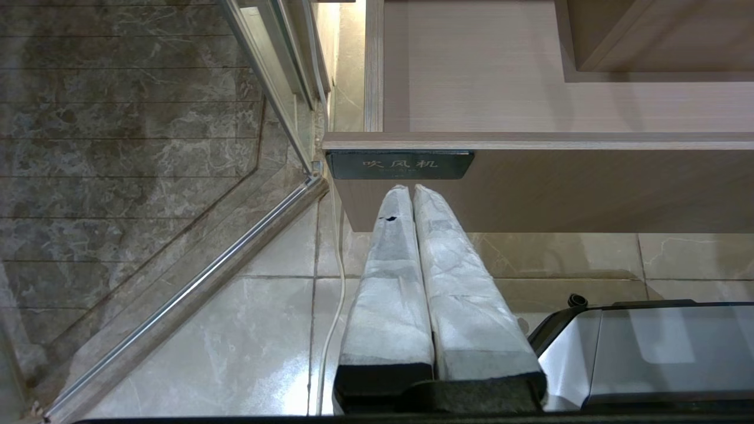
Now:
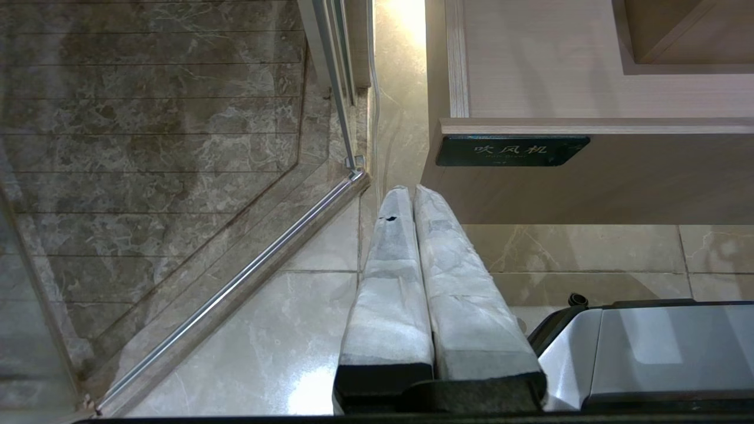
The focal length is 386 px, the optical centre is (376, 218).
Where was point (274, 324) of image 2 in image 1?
[229, 329]
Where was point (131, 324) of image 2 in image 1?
[85, 330]
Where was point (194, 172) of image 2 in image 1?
[153, 177]
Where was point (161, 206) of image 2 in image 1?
[119, 211]
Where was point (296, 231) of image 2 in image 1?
[251, 236]
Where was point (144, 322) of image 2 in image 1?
[99, 327]
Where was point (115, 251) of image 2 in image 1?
[71, 256]
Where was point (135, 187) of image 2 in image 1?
[93, 192]
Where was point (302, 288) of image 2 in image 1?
[258, 293]
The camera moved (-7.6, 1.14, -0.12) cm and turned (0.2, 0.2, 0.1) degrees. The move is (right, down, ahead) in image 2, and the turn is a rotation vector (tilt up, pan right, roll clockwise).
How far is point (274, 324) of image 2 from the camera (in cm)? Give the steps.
Same point in image 1: (229, 329)
Lens distortion: small
Corrected for the turn = (229, 329) rotated by (-0.2, -0.2, -0.1) degrees = (228, 331)
Disparity in x = 228 - 274 = -46 px
Pixels from centre = 228 - 376 = -148 px
Depth = (focal length * move right - pixels from centre * move ahead) / disparity = (386 * (-7.6) - (-148) * (-0.12)) / (-46) = (-2933.6 - 17.76) / (-46) = -2951.36 / (-46) = 64.2 cm
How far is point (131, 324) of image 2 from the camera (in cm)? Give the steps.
Same point in image 1: (85, 330)
Lens distortion: small
Corrected for the turn = (85, 330) rotated by (-0.2, -0.2, -0.1) degrees = (83, 332)
Disparity in x = 83 - 131 = -48 px
Pixels from centre = 83 - 376 = -293 px
Depth = (focal length * move right - pixels from centre * move ahead) / disparity = (386 * (-7.6) - (-293) * (-0.12)) / (-48) = (-2933.6 - 35.16) / (-48) = -2968.76 / (-48) = 61.8 cm
